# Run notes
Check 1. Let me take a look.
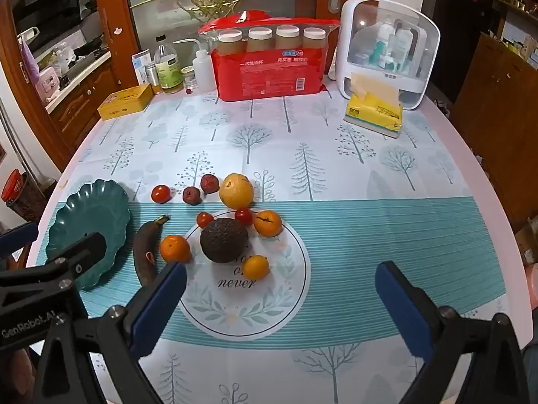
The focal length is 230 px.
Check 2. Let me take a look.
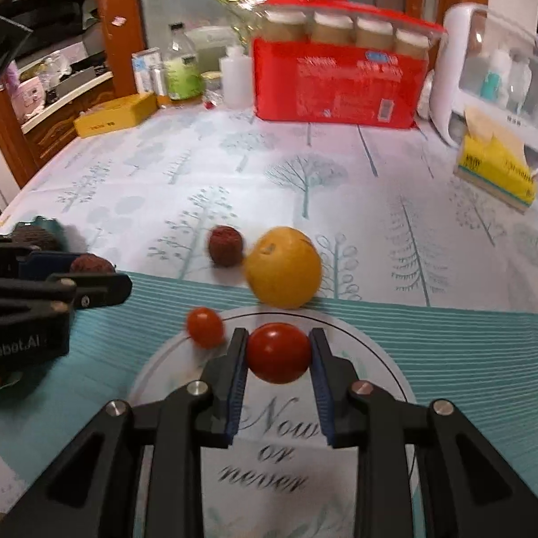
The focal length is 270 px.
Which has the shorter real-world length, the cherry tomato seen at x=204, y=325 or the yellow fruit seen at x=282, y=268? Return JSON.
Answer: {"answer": "cherry tomato"}
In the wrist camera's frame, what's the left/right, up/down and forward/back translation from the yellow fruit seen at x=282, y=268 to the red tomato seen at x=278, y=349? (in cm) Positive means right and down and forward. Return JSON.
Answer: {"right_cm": -0.3, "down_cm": 3.0, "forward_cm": -6.7}
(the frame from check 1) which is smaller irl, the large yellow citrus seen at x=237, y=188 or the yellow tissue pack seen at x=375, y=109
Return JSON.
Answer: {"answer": "large yellow citrus"}
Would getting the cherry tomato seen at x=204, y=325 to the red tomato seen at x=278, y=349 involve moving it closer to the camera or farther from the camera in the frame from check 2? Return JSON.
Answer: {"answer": "closer"}
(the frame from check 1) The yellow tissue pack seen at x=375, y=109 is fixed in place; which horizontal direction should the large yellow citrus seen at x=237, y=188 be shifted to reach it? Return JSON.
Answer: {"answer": "right"}
